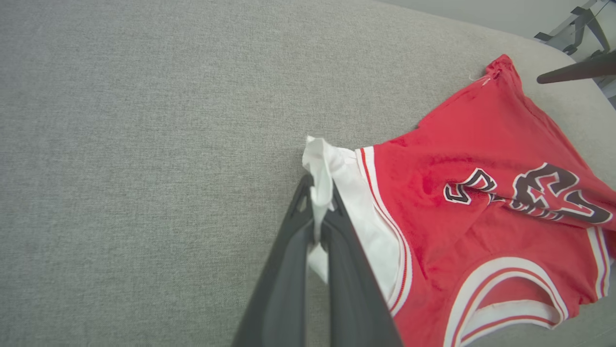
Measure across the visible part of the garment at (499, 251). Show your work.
Physical span: about 23.5 cm
Endpoints: (418, 126), (548, 327)
Span in the image = sqrt((548 - 418)^2 + (327 - 126)^2) = 239 px
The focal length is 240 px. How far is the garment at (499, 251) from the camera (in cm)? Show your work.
Depth = focal length * physical span / span in the image = 240 * 23.5 / 239 = 23.6 cm
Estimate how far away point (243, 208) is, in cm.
17.9
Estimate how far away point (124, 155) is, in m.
0.17
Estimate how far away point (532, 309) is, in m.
0.21
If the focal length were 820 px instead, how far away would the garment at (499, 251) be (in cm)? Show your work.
Depth = focal length * physical span / span in the image = 820 * 23.5 / 239 = 80.6 cm
